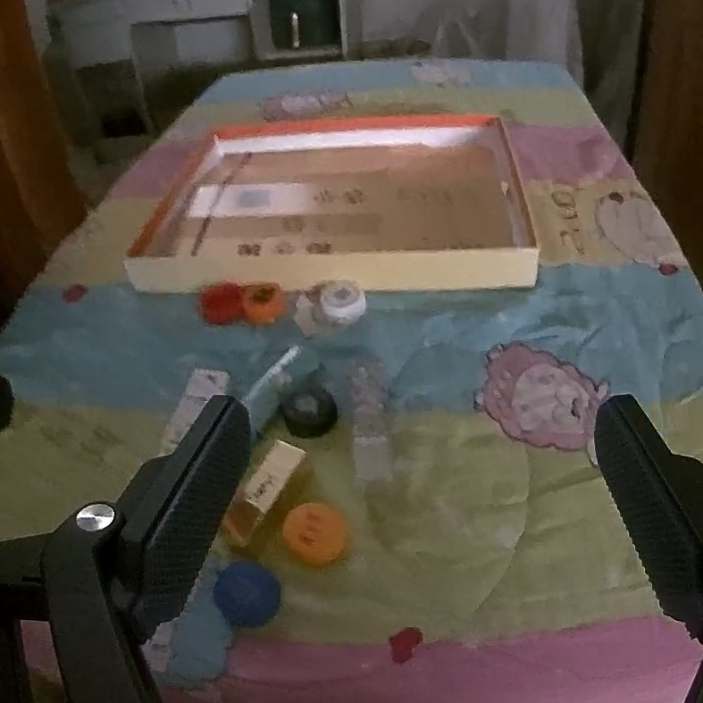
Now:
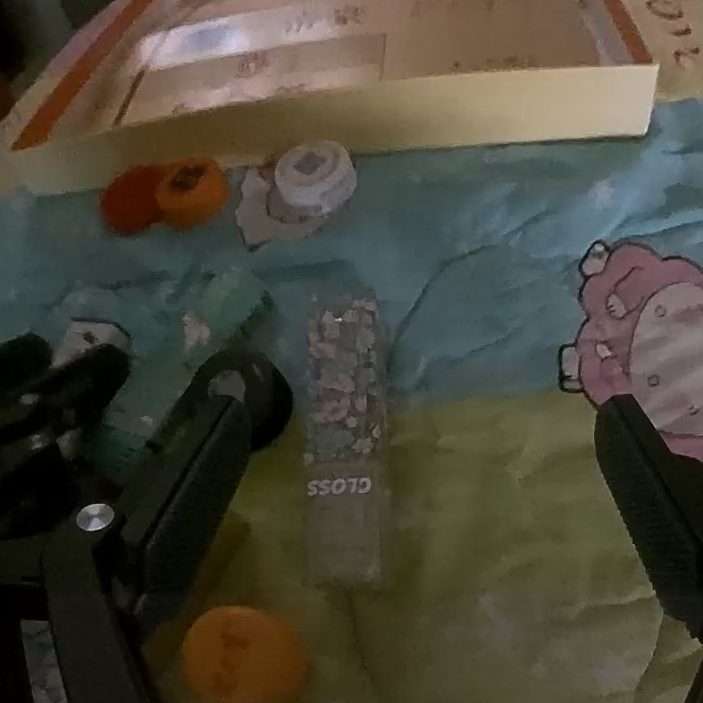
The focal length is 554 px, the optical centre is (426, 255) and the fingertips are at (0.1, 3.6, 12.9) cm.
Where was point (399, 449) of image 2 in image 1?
[395, 434]
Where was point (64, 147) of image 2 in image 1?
[164, 263]
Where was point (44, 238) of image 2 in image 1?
[150, 319]
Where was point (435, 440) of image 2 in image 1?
[413, 429]
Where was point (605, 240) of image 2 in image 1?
[502, 343]
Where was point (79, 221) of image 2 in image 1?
[176, 311]
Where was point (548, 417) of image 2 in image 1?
[468, 421]
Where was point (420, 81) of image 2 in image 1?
[402, 253]
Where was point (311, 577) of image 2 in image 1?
[356, 483]
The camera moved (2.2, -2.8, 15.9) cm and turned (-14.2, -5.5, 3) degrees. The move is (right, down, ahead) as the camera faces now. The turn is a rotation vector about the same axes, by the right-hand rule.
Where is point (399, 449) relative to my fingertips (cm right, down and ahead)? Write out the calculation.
Same point in image 1: (395, 434)
Lens distortion: small
Corrected for the turn = (395, 434) rotated by (14.2, 5.5, -3) degrees = (454, 291)
Parallax in y = 291 − 449 = -158 px
Pixels from centre = 291 − 255 = 36 px
Depth = (focal length × move down − pixels from centre × move ahead) / parallax = (554 × (-2.8) − 36 × 15.9) / (-158) = (-1551.2 − 572.4) / (-158) = -2123.6 / (-158) = 13.4 cm
Right of the camera ≈ -0.7 cm
Down from the camera ≈ 4.9 cm
Offset = (right, down, depth) − fingertips = (-0.7, 4.9, 13.4) − (0.1, 3.6, 12.9) = (-0.8, 1.3, 0.5) cm
Between the fingers? maybe
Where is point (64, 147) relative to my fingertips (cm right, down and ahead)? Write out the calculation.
Same point in image 1: (164, 263)
Lens distortion: too large to triangulate
Depth by eye ≈ 21.1 cm
Right of the camera ≈ -16.6 cm
Down from the camera ≈ -4.9 cm
Offset = (right, down, depth) − fingertips = (-16.6, -4.9, 21.1) − (0.1, 3.6, 12.9) = (-16.7, -8.5, 8.2) cm
Between the fingers? no
